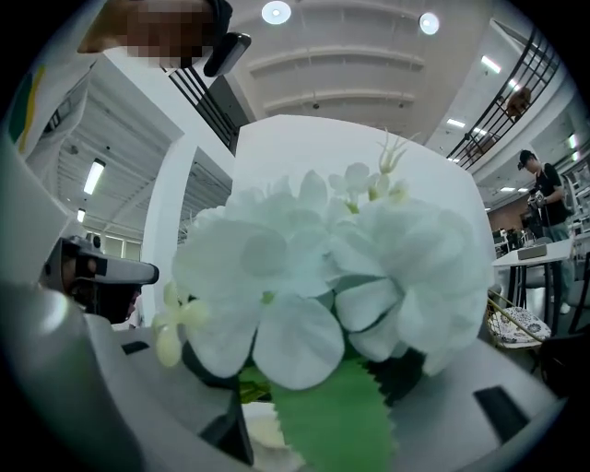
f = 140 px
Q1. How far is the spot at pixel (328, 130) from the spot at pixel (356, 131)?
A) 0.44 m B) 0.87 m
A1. A

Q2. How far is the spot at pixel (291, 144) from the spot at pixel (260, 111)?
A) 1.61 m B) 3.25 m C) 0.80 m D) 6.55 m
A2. B

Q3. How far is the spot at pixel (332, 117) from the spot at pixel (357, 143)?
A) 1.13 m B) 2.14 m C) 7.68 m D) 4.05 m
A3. D

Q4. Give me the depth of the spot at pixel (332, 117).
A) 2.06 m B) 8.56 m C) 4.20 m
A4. C

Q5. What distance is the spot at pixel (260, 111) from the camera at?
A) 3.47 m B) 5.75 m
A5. A

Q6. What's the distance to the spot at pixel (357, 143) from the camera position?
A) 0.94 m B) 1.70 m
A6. B

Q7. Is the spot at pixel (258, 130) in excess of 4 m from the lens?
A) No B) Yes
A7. A

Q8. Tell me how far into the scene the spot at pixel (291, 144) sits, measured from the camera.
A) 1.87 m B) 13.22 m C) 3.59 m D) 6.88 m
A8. A

